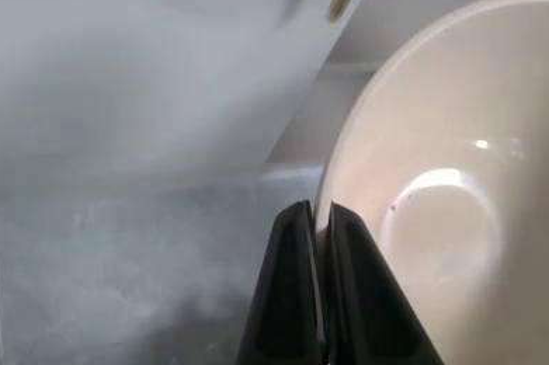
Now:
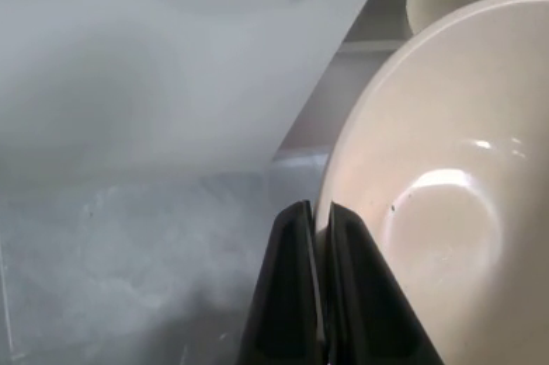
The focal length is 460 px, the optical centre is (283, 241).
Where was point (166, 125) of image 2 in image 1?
[155, 139]
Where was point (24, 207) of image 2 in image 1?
[16, 217]
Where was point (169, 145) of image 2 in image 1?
[158, 158]
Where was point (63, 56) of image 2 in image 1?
[56, 76]
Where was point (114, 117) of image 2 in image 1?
[105, 131]
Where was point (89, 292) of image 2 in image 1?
[79, 301]
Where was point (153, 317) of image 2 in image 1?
[143, 326]
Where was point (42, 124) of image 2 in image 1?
[35, 138]
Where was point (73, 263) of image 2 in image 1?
[64, 272]
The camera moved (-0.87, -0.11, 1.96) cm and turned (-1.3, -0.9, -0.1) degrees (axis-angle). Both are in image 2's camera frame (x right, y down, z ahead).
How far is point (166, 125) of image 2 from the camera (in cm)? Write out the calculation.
Match in image 1: (155, 139)
Lens distortion: small
With the camera's turn undone = (155, 139) rotated by (1.3, 0.9, 0.1) degrees = (162, 128)
Parallax in x = 162 - 166 = -4 px, too small to triangulate
Depth ≈ 51.3 cm
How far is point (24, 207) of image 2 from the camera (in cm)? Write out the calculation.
Match in image 1: (16, 217)
Lens distortion: small
With the camera's turn undone = (16, 217) rotated by (1.3, 0.9, 0.1) degrees = (25, 206)
Parallax in x = 25 - 24 = 1 px, too small to triangulate
Depth ≈ 73.2 cm
